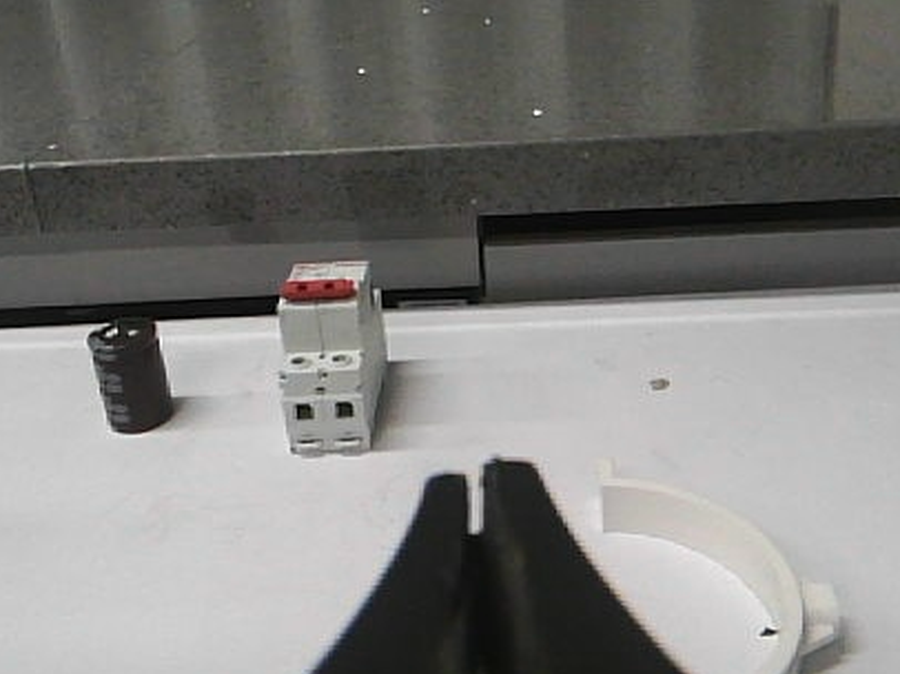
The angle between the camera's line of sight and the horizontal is 28 degrees.
